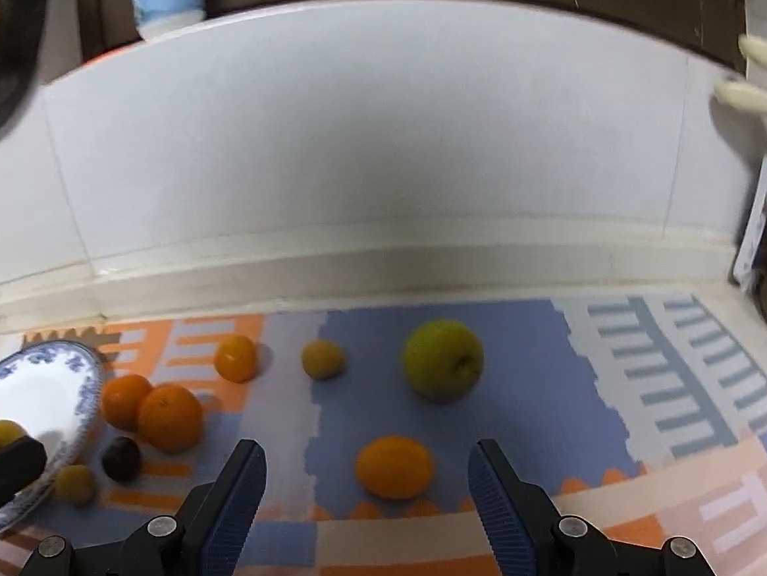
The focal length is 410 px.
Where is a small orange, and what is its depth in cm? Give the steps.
Pixel: (238, 354)
Endpoints: (236, 334), (236, 382)
Span in the image = 382 - 334 = 48 px
True span ≈ 3.3 cm
Distance = focal length × true span / span in the image = 410 × 3.3 / 48 = 28.2 cm
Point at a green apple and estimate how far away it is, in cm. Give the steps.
Pixel: (443, 360)
Endpoints: (413, 389), (471, 330)
Span in the image = √((471 - 413)² + (389 - 330)²) = 83 px
True span ≈ 4.8 cm
Distance = focal length × true span / span in the image = 410 × 4.8 / 83 = 23.7 cm
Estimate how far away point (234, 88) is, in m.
0.251
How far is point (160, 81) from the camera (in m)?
0.239
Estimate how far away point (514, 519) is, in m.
0.076
